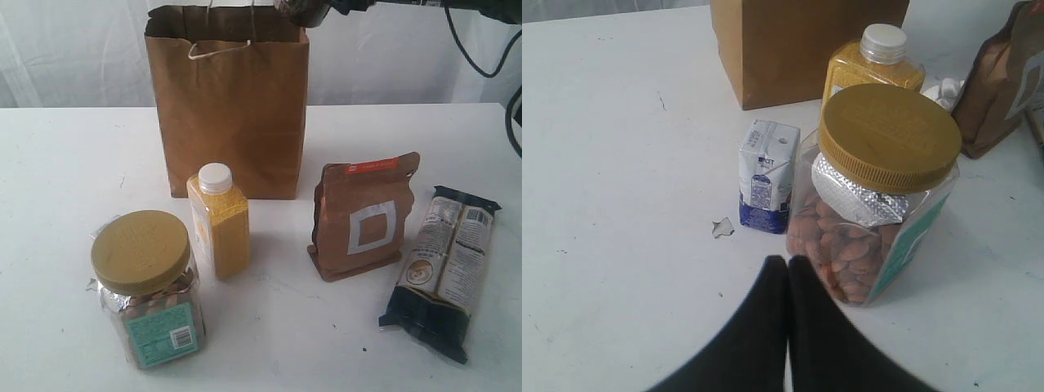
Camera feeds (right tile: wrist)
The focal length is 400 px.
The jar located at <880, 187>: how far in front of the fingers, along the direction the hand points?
Approximately 126 millimetres.
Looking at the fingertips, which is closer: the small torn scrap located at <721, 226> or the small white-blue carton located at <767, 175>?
The small white-blue carton is closer.
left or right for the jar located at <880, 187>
Right, no doubt.
